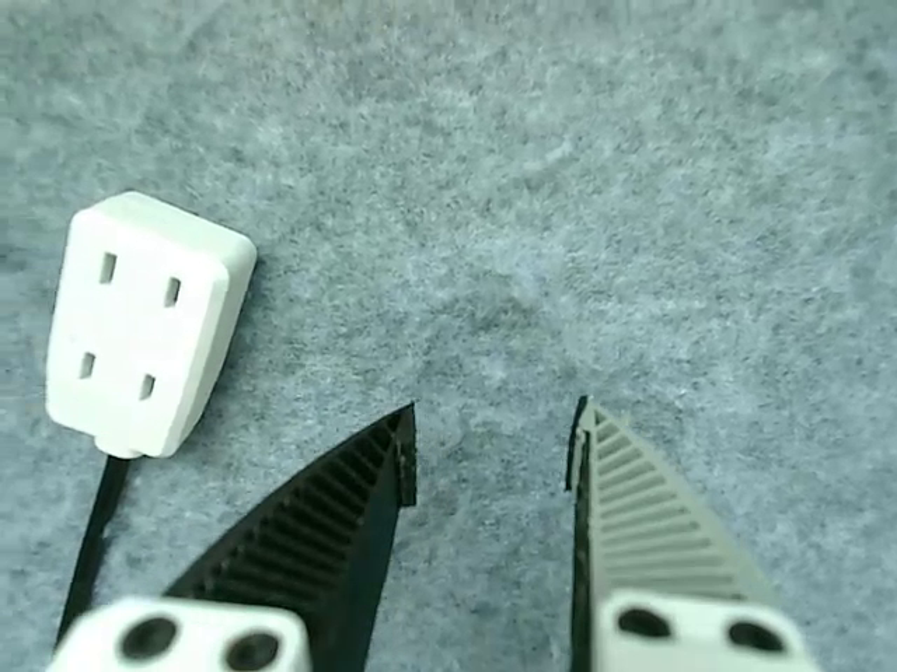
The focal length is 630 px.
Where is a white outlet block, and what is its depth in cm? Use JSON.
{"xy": [138, 322], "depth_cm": 12.2}
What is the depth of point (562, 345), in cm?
14.6
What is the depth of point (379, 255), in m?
0.139
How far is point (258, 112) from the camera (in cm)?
13.0
